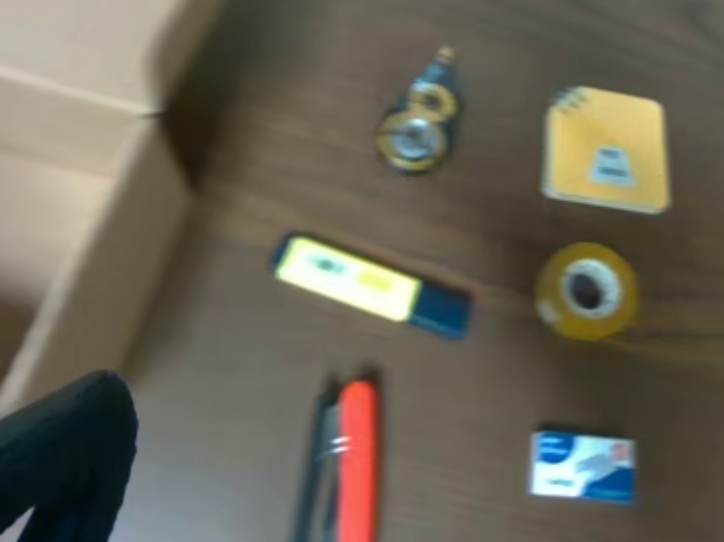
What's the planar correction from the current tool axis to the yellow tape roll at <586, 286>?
8.9 centimetres to the right; 14.0 centimetres down

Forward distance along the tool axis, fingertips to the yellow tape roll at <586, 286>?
24.9 centimetres

